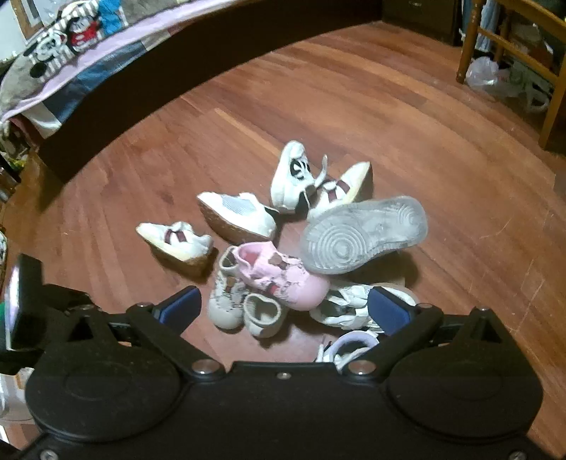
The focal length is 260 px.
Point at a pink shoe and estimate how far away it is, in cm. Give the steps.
Location: (279, 275)
Edge pixels: (267, 294), (289, 256)
Size in the image = √((289 − 267)² + (294 − 256)²) = 44 px
Real size ≈ 5.7 cm
Depth = focal length × real size / size in the image = 260 × 5.7 / 44 = 33.7 cm
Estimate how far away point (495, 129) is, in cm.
54.7
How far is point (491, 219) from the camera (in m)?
0.417
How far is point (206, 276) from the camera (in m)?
0.446
